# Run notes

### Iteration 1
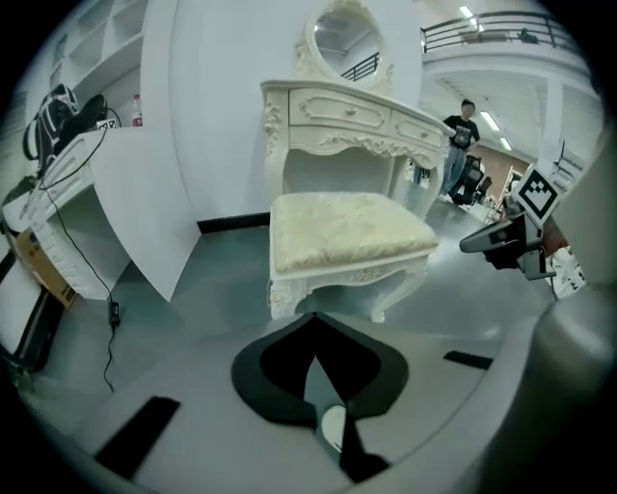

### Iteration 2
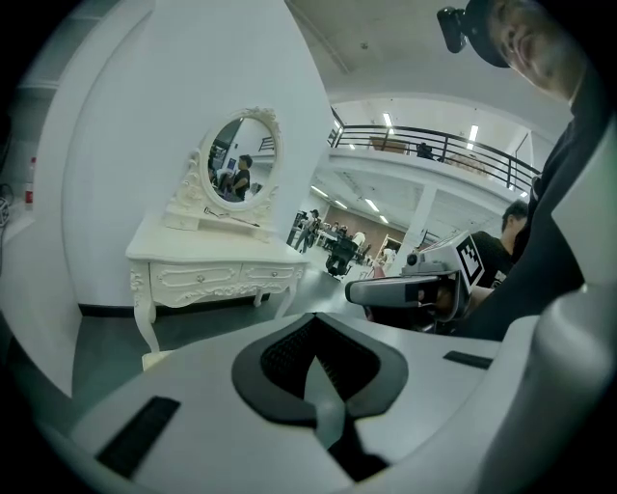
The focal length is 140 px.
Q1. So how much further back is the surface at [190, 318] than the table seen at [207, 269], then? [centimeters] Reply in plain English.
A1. The surface at [190, 318] is farther by 31.8 centimeters.

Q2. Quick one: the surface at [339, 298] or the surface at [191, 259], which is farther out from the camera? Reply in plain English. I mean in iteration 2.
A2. the surface at [339, 298]

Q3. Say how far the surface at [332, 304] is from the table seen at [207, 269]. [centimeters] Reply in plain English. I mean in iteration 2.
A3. That's roughly 179.4 centimeters.

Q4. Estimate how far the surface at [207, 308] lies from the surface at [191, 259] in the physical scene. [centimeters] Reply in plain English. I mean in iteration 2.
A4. Approximately 83.7 centimeters.

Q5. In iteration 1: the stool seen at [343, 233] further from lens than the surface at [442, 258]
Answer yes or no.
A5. no

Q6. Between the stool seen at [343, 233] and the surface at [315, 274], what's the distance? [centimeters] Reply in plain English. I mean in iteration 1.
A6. Close to 8.6 centimeters.

